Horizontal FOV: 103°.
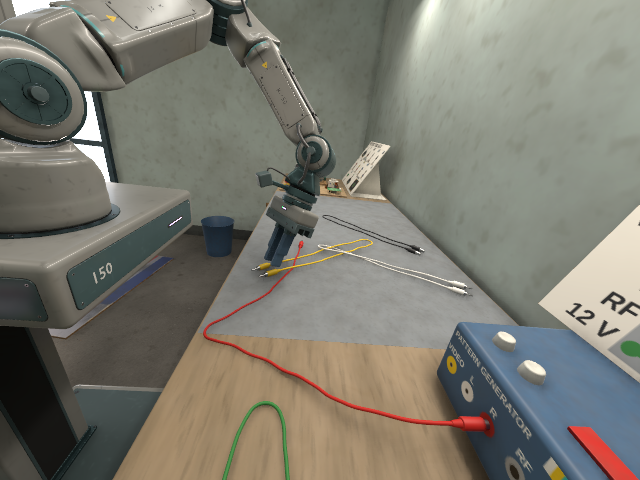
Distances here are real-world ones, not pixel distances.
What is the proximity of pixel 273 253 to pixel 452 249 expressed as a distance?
1.781 feet

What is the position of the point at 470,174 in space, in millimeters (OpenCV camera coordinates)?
(422, -184, 710)

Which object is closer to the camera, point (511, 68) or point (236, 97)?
point (511, 68)

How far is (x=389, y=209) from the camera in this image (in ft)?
3.827

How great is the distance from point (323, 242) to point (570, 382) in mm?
560

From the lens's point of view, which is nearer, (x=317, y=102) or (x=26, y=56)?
(x=26, y=56)

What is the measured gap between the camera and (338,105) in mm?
2039

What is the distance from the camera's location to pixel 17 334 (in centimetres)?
48.7

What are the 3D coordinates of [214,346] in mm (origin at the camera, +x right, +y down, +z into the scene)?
(-152, 153, 364)

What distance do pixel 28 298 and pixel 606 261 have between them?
0.689 metres

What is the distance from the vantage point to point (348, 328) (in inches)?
16.91

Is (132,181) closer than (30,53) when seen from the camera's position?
No

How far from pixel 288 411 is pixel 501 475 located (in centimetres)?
21.6

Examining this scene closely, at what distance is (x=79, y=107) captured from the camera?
1.078 feet

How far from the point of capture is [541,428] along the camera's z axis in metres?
0.210

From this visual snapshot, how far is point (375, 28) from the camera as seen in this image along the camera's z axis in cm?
184.3

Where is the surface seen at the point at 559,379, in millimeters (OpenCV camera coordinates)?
(243, 142, 257)

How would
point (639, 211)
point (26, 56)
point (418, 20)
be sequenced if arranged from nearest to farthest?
point (26, 56), point (639, 211), point (418, 20)

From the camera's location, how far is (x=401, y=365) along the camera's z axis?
37.3cm

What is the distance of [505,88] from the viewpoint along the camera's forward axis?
2.003 ft

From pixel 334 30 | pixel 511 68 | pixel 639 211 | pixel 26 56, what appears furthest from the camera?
pixel 334 30

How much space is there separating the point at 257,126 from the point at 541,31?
6.249ft

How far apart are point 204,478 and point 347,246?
57.3cm
